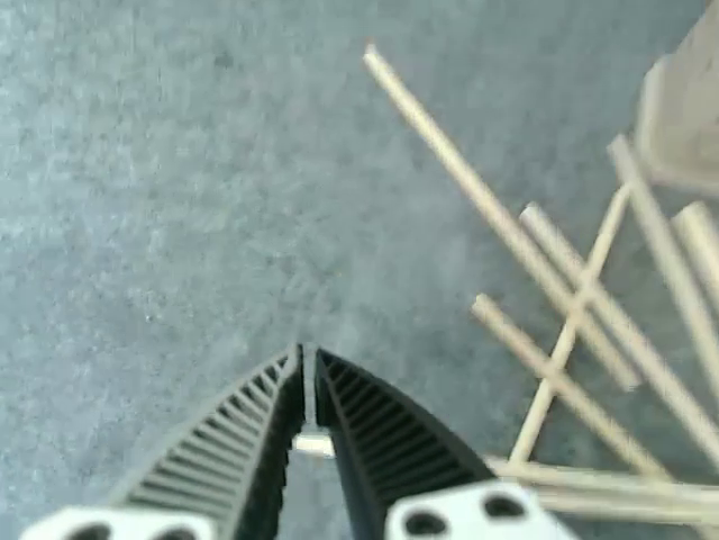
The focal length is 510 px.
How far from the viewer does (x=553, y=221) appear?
0.775ft

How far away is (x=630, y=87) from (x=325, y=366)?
0.754ft

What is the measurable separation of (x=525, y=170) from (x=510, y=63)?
0.06 m

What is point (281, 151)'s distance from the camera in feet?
0.83

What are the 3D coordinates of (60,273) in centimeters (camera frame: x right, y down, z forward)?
(-13.9, 0.1, 23.7)

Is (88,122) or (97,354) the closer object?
(97,354)

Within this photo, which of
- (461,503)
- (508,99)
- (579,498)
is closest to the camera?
(461,503)

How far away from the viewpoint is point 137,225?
0.24 metres

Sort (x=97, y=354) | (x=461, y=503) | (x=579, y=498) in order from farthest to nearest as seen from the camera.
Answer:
(x=97, y=354) → (x=579, y=498) → (x=461, y=503)

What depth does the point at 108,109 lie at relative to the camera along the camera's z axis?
263mm

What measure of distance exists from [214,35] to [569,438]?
0.26 meters

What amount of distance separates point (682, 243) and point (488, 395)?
4.47 inches

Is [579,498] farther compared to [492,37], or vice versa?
[492,37]

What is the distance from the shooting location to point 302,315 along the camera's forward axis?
22.7cm

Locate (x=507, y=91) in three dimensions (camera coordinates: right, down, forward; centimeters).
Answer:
(7.5, -9.1, 25.9)

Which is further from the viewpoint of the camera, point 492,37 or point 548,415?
point 492,37

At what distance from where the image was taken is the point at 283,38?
272mm

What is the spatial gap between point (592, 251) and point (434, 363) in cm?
8.9

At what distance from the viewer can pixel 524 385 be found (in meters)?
0.21

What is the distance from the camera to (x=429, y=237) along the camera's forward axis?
235 mm

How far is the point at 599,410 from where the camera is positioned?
0.688ft

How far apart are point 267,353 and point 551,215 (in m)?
0.14

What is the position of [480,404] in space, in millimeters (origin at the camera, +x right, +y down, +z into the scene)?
(51, 56, 213)
